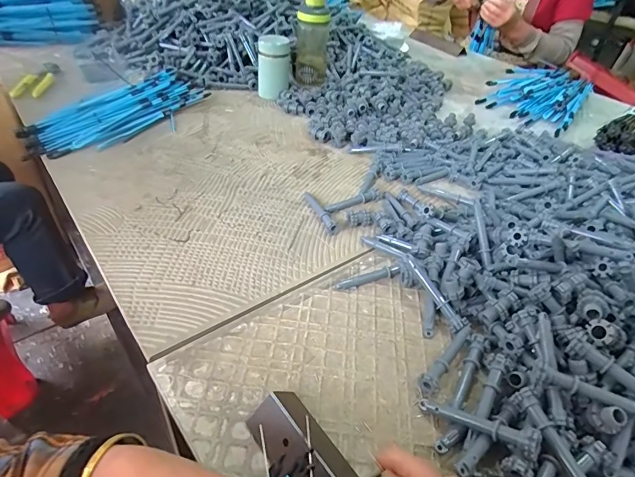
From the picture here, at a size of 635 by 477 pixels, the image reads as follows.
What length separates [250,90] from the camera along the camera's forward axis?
885 millimetres

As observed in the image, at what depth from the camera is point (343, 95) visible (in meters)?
0.830

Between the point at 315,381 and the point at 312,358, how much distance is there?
0.025 m

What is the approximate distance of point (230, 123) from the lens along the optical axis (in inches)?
29.85

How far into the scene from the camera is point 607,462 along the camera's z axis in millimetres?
310

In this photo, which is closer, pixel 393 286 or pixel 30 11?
pixel 393 286

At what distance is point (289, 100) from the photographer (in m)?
0.830

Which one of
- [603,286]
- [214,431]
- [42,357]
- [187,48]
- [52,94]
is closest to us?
[214,431]

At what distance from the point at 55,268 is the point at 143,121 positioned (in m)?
0.525

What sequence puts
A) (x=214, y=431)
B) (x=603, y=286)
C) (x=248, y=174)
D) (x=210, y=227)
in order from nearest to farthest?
1. (x=214, y=431)
2. (x=603, y=286)
3. (x=210, y=227)
4. (x=248, y=174)

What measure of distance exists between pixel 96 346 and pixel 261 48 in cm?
98.9

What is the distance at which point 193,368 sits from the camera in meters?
0.374

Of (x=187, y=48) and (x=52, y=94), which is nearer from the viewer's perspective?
(x=52, y=94)

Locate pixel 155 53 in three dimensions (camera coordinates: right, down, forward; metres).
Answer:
(-0.359, -0.411, 0.898)

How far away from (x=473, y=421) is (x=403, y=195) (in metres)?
0.352

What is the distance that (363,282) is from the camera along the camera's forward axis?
474mm

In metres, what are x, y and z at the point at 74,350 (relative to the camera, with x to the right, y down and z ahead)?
(-0.733, 0.335, 1.219)

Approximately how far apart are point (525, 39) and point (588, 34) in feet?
3.809

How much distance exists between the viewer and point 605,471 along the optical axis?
0.314 m

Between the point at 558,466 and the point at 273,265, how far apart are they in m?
0.328

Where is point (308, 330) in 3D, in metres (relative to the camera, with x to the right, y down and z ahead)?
(-0.009, 0.095, 0.418)

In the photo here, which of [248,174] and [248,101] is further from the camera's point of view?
[248,101]

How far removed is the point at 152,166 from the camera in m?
0.627
